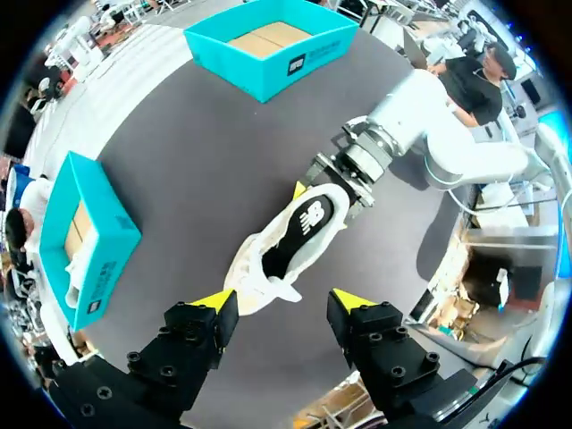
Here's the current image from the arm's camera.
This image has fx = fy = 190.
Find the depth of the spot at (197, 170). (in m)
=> ~0.364 m.
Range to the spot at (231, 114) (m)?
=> ~0.375 m.
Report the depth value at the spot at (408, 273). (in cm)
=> ~39.0 cm.
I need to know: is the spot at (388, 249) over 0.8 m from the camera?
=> No.
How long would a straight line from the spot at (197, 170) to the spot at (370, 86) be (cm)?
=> ~52.3 cm.
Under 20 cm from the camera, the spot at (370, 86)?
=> No.
